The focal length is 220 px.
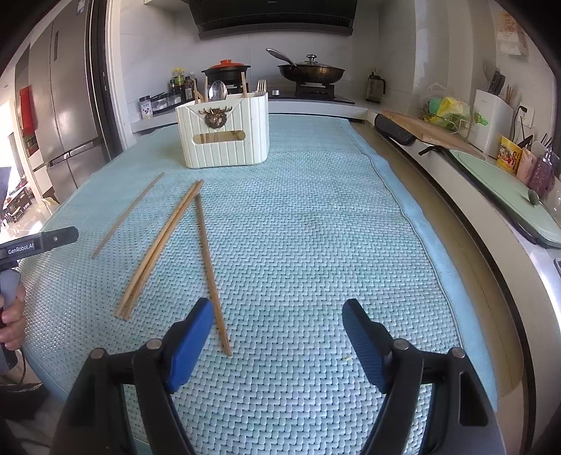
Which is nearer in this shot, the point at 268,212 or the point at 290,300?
the point at 290,300

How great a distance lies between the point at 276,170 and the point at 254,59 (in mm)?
1158

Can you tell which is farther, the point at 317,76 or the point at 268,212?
the point at 317,76

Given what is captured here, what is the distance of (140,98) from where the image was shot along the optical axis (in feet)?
2.230

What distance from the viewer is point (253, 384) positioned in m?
0.123

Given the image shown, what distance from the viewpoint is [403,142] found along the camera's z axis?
0.403m

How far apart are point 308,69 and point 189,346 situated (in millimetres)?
1013

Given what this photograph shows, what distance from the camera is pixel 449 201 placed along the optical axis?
0.289 m

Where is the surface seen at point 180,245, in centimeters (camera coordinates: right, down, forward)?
(-10.8, 0.4, 22.4)

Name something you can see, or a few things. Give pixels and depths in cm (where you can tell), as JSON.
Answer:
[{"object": "mat", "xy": [316, 228], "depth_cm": 23.9}, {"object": "counter", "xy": [480, 209]}, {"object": "cream utensil holder", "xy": [224, 135], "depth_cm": 32.9}, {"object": "wok", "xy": [310, 72], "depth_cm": 70.7}]

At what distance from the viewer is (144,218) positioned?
26.6 cm

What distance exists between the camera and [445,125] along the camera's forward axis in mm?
546

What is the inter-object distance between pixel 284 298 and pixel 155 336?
0.380 ft

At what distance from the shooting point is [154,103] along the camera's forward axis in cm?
75.4

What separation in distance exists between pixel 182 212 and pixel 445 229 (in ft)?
1.200

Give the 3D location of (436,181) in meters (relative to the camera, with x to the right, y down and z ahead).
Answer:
(0.295, -0.113, 0.306)

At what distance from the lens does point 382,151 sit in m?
0.445

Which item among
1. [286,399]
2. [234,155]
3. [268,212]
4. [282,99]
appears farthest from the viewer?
[282,99]
